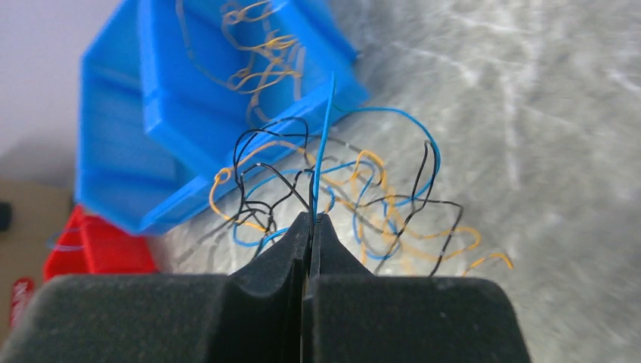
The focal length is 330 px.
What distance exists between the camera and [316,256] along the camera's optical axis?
9.3 centimetres

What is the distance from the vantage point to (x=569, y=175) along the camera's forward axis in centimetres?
19.6

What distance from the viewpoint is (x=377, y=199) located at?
26.6 centimetres

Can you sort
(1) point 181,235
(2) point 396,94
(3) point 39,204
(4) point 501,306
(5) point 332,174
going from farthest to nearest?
(3) point 39,204
(1) point 181,235
(5) point 332,174
(2) point 396,94
(4) point 501,306

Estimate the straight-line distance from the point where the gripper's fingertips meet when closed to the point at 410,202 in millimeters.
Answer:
123

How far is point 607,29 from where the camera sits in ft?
0.652

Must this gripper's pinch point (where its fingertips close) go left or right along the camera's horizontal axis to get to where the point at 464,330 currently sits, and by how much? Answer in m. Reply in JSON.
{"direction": "right", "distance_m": 0.018}

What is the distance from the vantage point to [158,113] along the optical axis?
267mm

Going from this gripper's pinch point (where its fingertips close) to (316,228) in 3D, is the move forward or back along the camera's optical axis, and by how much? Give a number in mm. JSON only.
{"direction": "back", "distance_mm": 28}

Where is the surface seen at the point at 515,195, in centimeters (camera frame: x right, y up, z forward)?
(12.2, -1.0, 21.1)

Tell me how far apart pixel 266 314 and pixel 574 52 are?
252 mm

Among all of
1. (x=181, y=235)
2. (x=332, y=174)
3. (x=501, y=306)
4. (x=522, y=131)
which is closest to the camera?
(x=501, y=306)

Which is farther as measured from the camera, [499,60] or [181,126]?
[181,126]

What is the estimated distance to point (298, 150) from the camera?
31.8 centimetres

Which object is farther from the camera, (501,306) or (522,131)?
(522,131)

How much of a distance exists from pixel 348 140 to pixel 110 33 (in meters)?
0.322

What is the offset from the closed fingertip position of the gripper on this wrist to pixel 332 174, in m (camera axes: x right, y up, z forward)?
(0.011, 0.024, 0.147)

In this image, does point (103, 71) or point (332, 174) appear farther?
point (103, 71)

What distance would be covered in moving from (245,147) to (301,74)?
102mm

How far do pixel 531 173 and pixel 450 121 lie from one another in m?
0.066

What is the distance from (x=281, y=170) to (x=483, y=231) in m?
0.194

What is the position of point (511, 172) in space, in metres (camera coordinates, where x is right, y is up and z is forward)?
(0.122, 0.005, 0.214)

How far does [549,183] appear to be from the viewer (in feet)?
0.661

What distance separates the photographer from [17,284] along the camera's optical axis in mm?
510

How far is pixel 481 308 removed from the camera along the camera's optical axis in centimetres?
3.1

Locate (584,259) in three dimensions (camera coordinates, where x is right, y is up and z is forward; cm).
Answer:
(14.8, -4.5, 18.5)

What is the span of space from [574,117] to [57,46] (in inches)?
26.86
